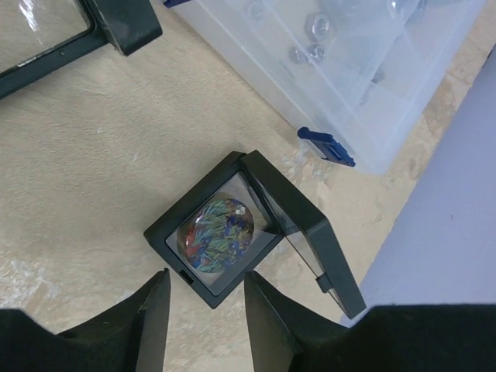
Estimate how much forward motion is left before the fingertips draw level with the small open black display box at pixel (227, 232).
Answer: 1.5in
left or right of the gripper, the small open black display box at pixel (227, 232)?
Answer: right
